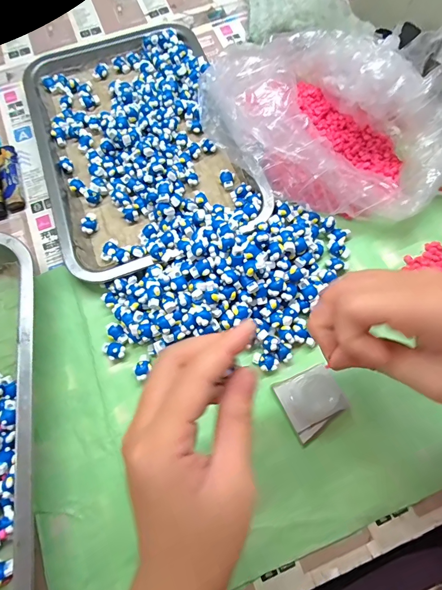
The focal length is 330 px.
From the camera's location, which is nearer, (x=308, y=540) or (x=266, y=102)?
(x=308, y=540)

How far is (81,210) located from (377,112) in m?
0.305

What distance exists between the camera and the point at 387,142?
0.350m

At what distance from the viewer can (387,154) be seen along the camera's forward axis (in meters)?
0.346

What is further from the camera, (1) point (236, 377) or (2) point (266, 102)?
(2) point (266, 102)

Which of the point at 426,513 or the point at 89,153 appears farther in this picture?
the point at 89,153

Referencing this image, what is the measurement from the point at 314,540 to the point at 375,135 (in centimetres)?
37.5

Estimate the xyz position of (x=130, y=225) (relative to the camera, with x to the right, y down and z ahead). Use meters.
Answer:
(-0.093, -0.072, 0.344)

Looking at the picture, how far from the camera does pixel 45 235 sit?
0.344m

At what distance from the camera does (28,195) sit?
361mm

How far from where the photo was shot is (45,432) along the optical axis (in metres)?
0.281

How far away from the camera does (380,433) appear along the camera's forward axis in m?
0.277

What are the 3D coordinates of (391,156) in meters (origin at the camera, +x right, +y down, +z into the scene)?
(0.176, -0.143, 0.345)

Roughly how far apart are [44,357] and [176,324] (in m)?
0.130

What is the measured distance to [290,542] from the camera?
247 millimetres

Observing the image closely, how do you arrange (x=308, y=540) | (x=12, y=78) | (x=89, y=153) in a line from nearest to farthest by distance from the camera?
(x=308, y=540), (x=89, y=153), (x=12, y=78)

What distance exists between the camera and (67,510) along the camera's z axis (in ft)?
0.860

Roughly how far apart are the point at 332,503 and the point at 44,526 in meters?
0.226

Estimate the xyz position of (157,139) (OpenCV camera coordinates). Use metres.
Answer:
(-0.067, -0.164, 0.351)

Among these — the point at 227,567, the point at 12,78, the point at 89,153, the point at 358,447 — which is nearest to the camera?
the point at 227,567

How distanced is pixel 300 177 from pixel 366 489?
269 mm

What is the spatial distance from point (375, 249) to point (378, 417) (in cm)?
16.0

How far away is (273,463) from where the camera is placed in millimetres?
265
